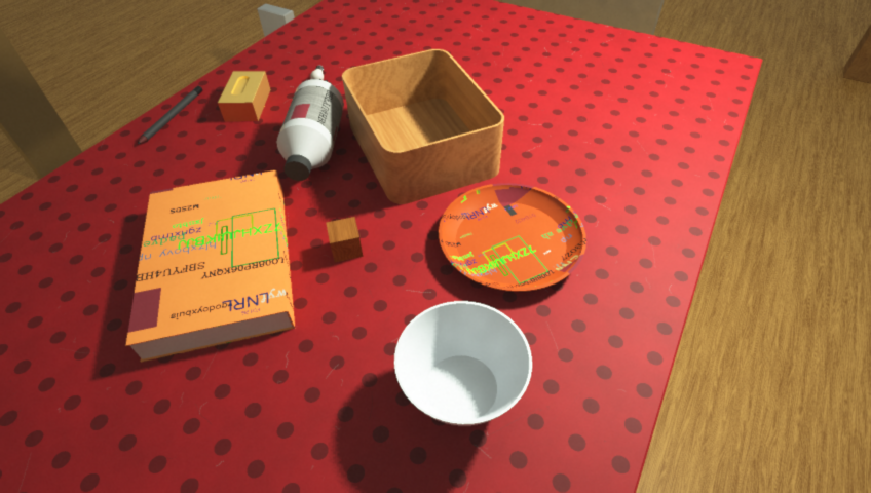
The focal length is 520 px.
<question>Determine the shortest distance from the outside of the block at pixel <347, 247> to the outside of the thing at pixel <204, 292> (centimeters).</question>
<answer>4.8</answer>
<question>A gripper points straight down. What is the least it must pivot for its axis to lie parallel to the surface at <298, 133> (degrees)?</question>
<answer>55</answer>
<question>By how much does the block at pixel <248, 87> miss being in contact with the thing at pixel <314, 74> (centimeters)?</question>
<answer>6.3</answer>
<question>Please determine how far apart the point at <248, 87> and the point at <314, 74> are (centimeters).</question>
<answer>10.3</answer>
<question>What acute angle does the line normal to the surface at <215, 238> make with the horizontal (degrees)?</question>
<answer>90</answer>
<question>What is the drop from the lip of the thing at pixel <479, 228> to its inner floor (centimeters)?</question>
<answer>1.4</answer>
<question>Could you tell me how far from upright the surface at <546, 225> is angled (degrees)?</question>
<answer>90</answer>
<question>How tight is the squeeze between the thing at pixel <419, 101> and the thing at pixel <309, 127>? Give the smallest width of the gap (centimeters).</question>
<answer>0.6</answer>
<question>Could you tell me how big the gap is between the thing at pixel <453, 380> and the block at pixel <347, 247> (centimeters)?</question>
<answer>13.5</answer>
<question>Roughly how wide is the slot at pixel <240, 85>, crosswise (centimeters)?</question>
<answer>1.7</answer>
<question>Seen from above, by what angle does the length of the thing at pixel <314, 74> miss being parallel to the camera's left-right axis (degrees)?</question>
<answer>88</answer>
